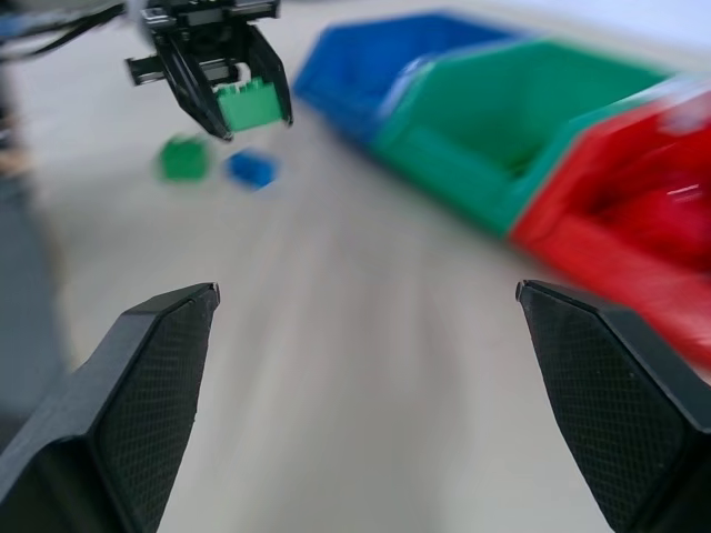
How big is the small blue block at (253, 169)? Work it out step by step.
True size ≈ 3.5 cm
Opposite edges: (229, 158), (273, 178)
Size in the image = √((273 - 229)² + (178 - 158)²) = 48 px
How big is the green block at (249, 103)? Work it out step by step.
True size ≈ 3.0 cm
Opposite edges: (222, 111), (277, 97)
Size in the image = √((277 - 222)² + (111 - 97)²) = 57 px
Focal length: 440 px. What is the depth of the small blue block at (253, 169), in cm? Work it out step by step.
Depth = focal length · true size / size in the image = 440 · 3.5 / 48 = 32.1 cm
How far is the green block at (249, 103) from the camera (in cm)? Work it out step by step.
Depth = focal length · true size / size in the image = 440 · 3.0 / 57 = 23.2 cm
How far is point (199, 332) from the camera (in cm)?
8.6
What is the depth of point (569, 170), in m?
0.215
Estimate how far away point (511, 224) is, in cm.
22.8
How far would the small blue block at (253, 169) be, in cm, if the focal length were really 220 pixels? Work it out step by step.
Depth = focal length · true size / size in the image = 220 · 3.5 / 48 = 16.0 cm
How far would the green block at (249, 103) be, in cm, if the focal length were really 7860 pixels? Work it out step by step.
Depth = focal length · true size / size in the image = 7860 · 3.0 / 57 = 413.7 cm
